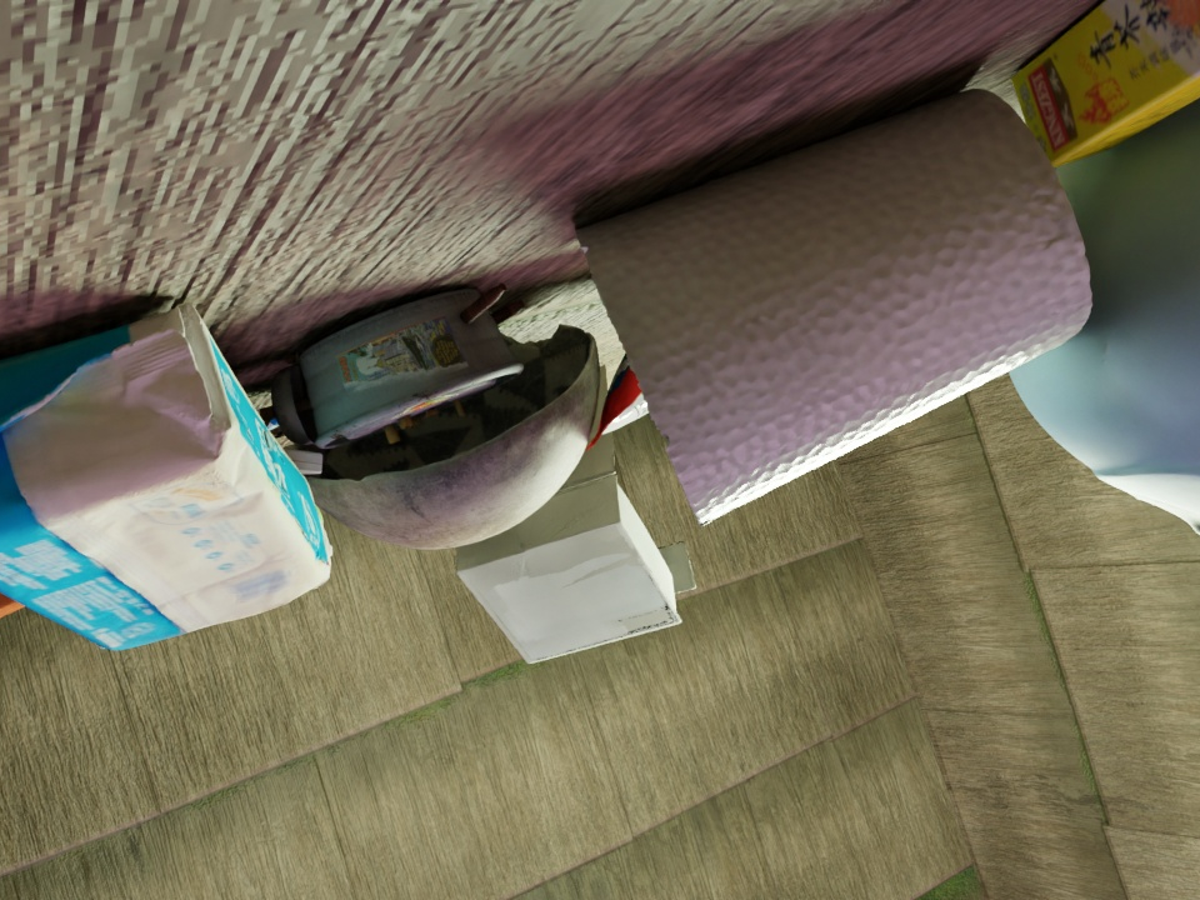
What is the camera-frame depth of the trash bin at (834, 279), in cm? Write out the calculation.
Edge pixels: (638, 377), (1065, 194)
True span parallel to the image plane ≈ 18.7 cm
Span in pixels = √((1065 − 638)² + (377 − 194)²) = 465 px
Focal length ≈ 1150 px
Distance from the camera = focal length × true span / span in pixels = 1150 × 18.7 / 465 = 46.2 cm
